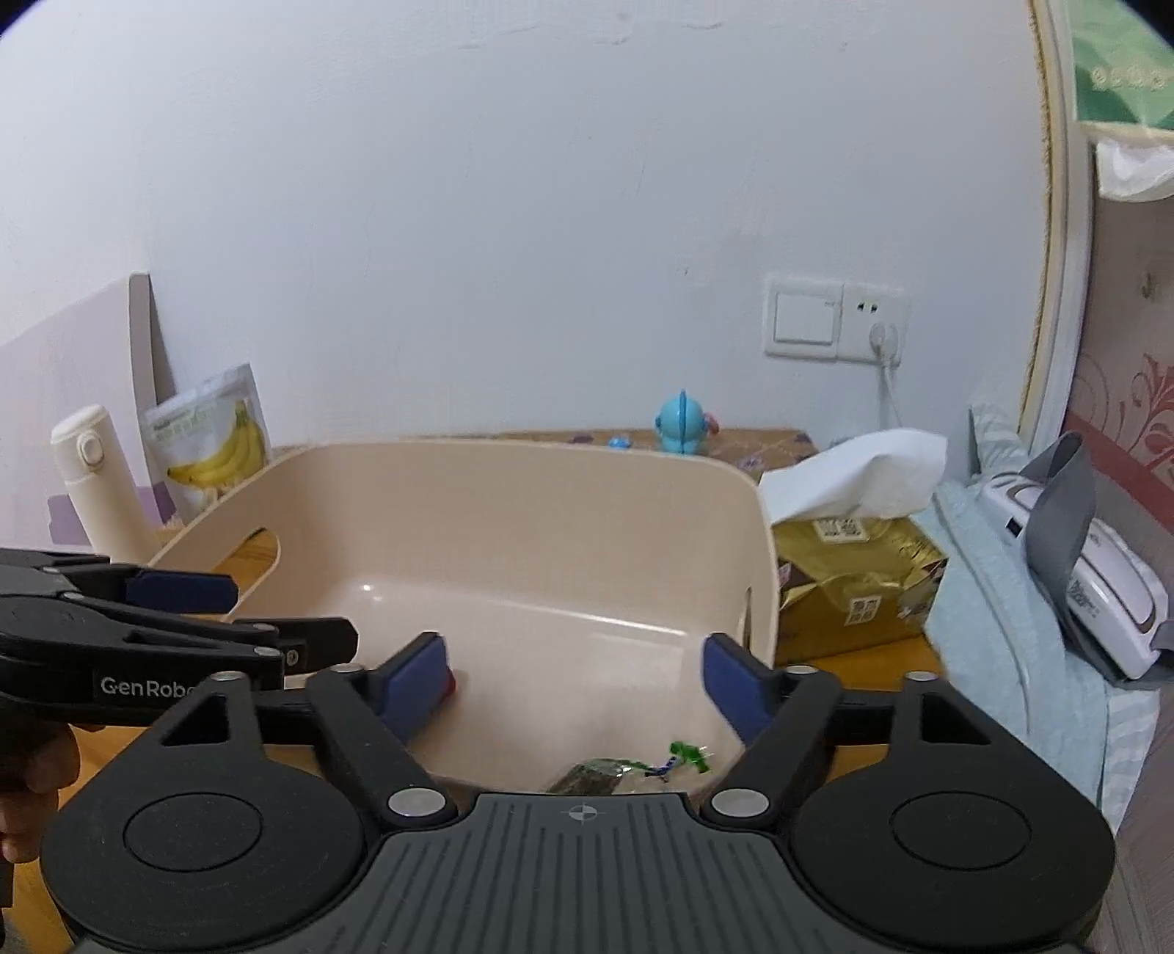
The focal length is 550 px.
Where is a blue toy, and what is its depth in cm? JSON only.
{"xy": [682, 425], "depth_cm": 51.0}
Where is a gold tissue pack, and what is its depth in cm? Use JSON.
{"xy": [858, 584], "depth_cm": 27.8}
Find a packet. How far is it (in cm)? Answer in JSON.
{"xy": [205, 439], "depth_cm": 42.0}
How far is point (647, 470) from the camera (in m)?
0.294
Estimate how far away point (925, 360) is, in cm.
54.9
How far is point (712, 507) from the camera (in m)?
0.285
